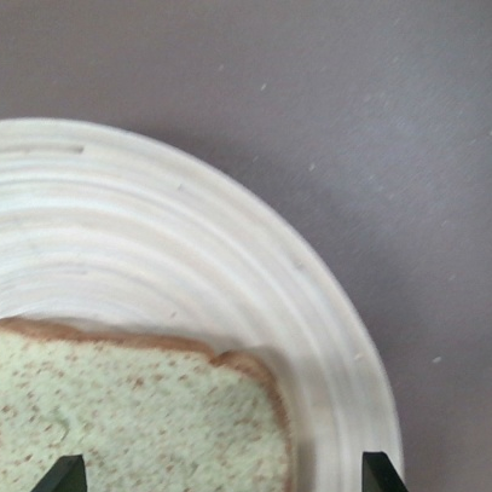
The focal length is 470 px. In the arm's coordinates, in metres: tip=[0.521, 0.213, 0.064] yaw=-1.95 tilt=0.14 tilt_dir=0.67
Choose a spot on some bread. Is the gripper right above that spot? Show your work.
Bread: pixel (181, 429)
Going straight down, the gripper lands at: (236, 437)
Gap right in the image ≈ -0.023 m
Gap up in the image ≈ 0.003 m
Image right, in the arm's axes = (cos(yaw), sin(yaw)) = (cos(-1.95), sin(-1.95)) = (-0.370, -0.929)
Image up, in the arm's axes = (-sin(yaw), cos(yaw)) = (0.929, -0.370)
Move = gap right · image right + gap up · image up = -0.023 · (-0.370, -0.929) + 0.003 · (0.929, -0.370) = (0.011, 0.020) m
New position = tip + move = (0.521, 0.213) + (0.011, 0.020) = (0.532, 0.233) m
Length of the move = √(0.011² + 0.020²) = 0.023 m
Lined up (within 0.02 m)? 0.023 ≥ 0.02, so no
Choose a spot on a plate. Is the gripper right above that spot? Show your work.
Plate: pixel (39, 218)
Going straight down, the gripper lands at: (236, 437)
Gap right in the image ≈ -0.085 m
Gap up in the image ≈ 0.091 m
Image right, in the arm's axes = (cos(yaw), sin(yaw)) = (cos(-1.95), sin(-1.95)) = (-0.370, -0.929)
Image up, in the arm's axes = (-sin(yaw), cos(yaw)) = (0.929, -0.370)
Move = gap right · image right + gap up · image up = -0.085 · (-0.370, -0.929) + 0.091 · (0.929, -0.370) = (0.116, 0.045) m
New position = tip + move = (0.521, 0.213) + (0.116, 0.045) = (0.637, 0.258) m
Length of the move = √(0.116² + 0.045²) = 0.124 m
Lined up (within 0.02 m)? 0.124 ≥ 0.02, so no
